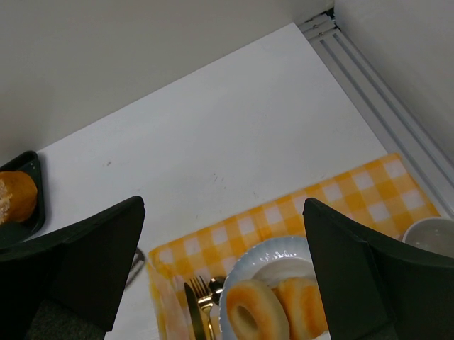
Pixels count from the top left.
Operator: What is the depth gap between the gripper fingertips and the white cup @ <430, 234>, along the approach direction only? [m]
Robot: 0.078 m from the fingertips.
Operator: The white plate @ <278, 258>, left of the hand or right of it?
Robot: Right, no doubt.
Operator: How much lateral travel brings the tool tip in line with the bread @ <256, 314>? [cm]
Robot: It's 3.4 cm right.
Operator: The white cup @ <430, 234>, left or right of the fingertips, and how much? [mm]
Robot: That's 251 mm right.
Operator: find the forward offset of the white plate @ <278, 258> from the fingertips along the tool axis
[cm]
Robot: About 8.3 cm.
